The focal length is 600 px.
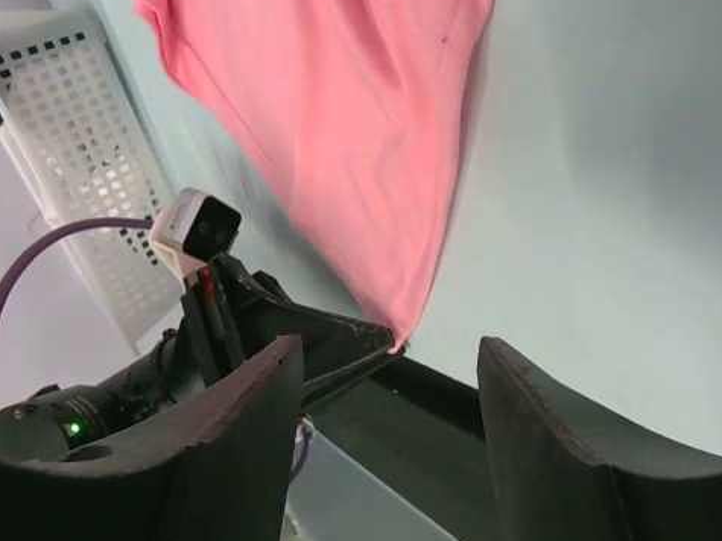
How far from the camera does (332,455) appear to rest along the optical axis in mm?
565

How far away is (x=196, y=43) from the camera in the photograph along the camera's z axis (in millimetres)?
367

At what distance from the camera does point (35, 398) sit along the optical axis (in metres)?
0.321

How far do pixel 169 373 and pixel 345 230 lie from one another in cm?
14.0

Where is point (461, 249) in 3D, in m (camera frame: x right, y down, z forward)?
(0.048, -0.010, 0.290)

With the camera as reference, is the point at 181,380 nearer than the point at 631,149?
No

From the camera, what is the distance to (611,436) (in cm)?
8.3

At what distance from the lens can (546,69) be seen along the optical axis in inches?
8.08

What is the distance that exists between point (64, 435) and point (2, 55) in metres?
0.293

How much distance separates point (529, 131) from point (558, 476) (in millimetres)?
166

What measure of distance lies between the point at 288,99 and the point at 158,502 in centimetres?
27.2

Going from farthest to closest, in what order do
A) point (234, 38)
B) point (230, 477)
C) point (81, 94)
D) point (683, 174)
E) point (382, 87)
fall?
point (81, 94)
point (234, 38)
point (382, 87)
point (683, 174)
point (230, 477)

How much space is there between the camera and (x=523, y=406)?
4.10 inches

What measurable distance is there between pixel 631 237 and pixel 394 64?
11.0cm

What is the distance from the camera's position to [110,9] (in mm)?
476

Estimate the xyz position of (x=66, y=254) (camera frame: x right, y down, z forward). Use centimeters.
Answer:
(-36.1, -1.9, 76.6)

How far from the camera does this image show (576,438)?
0.082 metres

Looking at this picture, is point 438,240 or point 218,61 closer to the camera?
point 438,240

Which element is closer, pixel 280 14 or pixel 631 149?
pixel 631 149

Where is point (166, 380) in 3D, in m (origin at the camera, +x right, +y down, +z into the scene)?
(-0.115, 0.065, 0.367)

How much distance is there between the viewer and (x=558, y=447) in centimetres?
8.3

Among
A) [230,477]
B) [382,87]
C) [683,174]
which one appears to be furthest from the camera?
[382,87]

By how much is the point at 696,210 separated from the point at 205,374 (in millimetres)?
258
